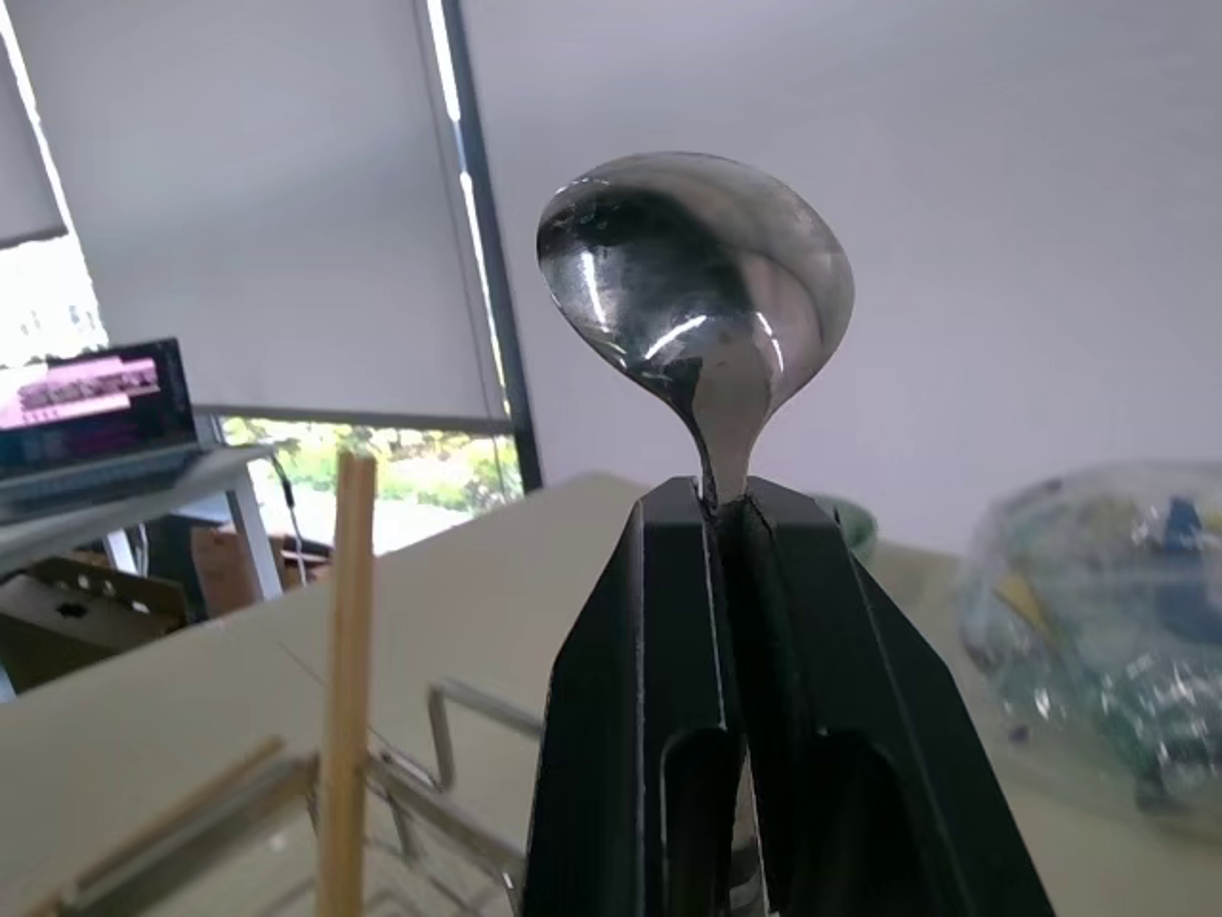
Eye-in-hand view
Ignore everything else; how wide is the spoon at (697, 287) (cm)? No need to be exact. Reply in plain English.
For the spoon at (697, 287), the width is 4 centimeters.

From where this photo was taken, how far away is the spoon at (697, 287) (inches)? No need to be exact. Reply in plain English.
The distance from the camera to the spoon at (697, 287) is 4 inches.

